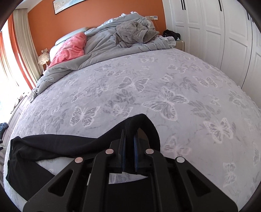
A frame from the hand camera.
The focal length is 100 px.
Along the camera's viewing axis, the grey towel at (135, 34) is 82 cm out.
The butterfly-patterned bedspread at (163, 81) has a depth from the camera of 44 cm.
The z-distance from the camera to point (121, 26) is 87 cm.
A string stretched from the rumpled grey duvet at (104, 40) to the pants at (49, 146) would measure 117 cm.
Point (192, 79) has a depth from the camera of 42 cm.
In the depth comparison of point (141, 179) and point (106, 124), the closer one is point (141, 179).
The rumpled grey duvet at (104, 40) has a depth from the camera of 98 cm.
